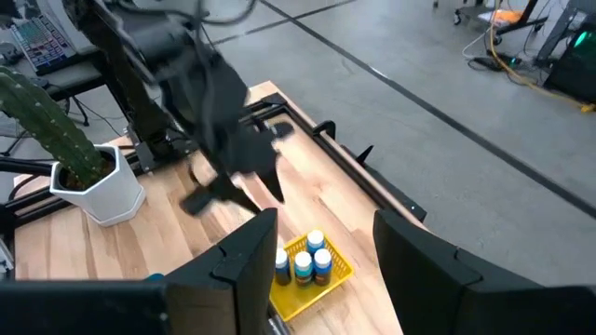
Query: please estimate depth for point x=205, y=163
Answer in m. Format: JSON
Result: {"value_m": 0.802}
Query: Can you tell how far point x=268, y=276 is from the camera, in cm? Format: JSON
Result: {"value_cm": 9.1}
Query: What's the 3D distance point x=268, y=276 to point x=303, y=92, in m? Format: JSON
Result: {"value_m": 2.513}
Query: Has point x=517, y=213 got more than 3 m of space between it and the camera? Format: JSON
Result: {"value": false}
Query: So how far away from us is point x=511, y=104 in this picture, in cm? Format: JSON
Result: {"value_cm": 229.2}
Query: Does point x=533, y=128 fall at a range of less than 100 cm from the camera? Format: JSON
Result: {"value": false}
